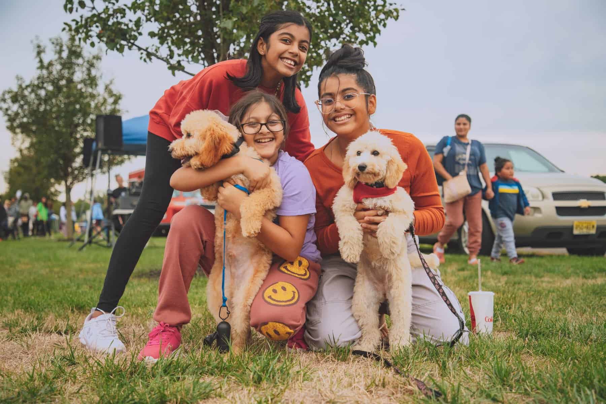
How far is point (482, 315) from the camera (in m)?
2.787
